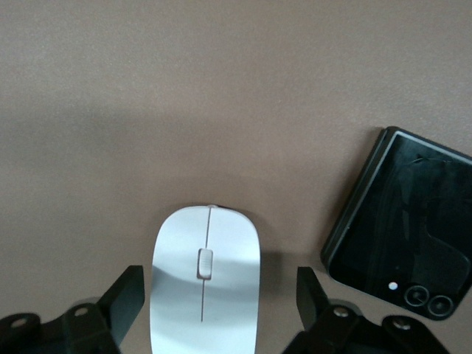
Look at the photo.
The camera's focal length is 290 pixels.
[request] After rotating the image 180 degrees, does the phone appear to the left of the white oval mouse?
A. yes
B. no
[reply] A.
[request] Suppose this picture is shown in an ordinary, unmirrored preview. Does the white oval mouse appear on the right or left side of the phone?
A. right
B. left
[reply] B.
